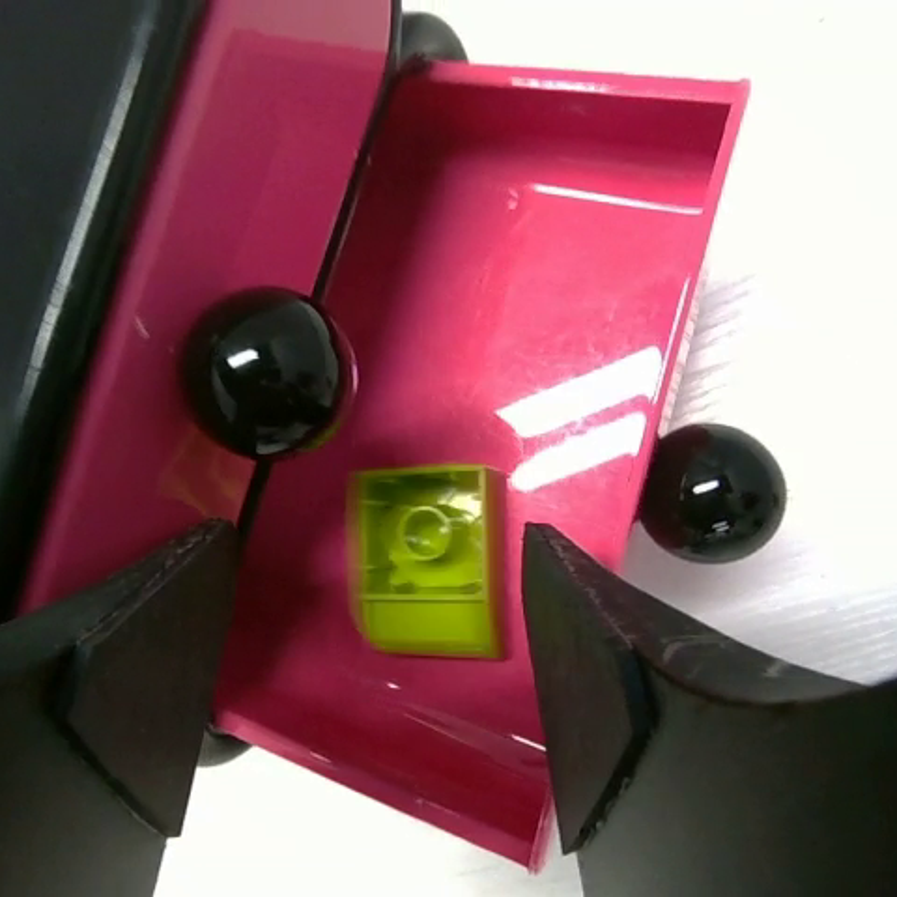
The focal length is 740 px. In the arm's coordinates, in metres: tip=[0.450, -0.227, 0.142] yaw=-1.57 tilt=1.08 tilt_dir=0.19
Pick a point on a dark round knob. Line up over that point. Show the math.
Dark round knob: at (711, 505)
Spot straight below the gripper: (427, 545)
Gap right in the image: about 0.065 m
Gap up in the image: about 0.007 m
Image right, in the arm's axes = (cos(yaw), sin(yaw)) = (cos(-1.57), sin(-1.57)) = (0.001, -1.000)
Image up, in the arm's axes = (-sin(yaw), cos(yaw)) = (1.000, 0.001)
Move = gap right * image right + gap up * image up = 0.065 * (0.001, -1.000) + 0.007 * (1.000, 0.001) = (0.007, -0.065) m
New position = tip + move = (0.450, -0.227) + (0.007, -0.065) = (0.457, -0.292) m
Distance to move = sqrt(0.007^2 + (-0.065)^2) = 0.065 m
Lined up before moving (within 0.02 m)? 0.065 >= 0.02, so no
